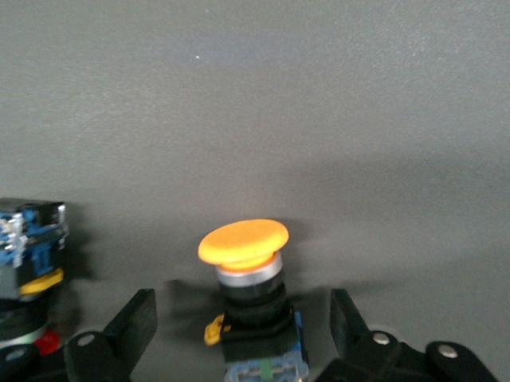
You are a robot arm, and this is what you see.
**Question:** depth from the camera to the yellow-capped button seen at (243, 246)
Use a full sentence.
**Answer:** Measured from the camera, the yellow-capped button seen at (243, 246) is 13.0cm away.

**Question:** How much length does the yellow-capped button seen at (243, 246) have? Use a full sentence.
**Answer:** A ruler laid along the yellow-capped button seen at (243, 246) would read about 4.0cm.

